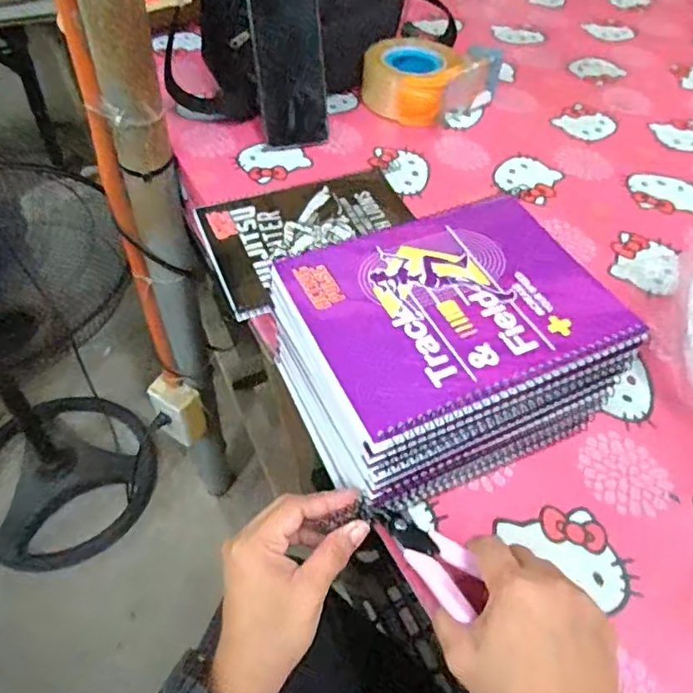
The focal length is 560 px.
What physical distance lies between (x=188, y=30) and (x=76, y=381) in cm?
92.9

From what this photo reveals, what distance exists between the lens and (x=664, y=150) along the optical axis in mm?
709

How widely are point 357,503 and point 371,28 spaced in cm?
60.8

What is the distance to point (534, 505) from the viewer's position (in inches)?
16.04

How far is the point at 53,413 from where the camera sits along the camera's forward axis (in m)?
1.39

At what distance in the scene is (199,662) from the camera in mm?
313

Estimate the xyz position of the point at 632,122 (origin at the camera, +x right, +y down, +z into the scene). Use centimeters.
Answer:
(36.8, -28.9, 74.1)

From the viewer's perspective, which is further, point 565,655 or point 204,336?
point 204,336

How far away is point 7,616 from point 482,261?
46.59 inches

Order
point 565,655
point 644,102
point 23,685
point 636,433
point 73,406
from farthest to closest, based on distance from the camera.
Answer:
point 73,406 → point 23,685 → point 644,102 → point 636,433 → point 565,655

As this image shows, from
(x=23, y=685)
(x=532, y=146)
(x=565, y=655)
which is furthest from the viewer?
(x=23, y=685)

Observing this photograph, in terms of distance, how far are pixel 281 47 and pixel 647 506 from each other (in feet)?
1.88

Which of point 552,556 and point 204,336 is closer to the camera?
point 552,556

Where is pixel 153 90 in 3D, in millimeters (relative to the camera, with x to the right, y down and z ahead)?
(-194, -257, 556)

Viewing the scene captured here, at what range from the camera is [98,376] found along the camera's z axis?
4.772 feet

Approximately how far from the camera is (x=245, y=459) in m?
1.26

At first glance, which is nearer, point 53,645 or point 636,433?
point 636,433

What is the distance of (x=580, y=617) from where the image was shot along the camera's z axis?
299 mm

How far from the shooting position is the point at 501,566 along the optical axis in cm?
30.9

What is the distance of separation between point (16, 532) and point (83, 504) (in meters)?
0.14

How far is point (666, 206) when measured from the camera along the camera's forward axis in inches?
24.95

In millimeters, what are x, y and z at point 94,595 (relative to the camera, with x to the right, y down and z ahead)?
(-522, 514, 1143)

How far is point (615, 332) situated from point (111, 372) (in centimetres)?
136.3
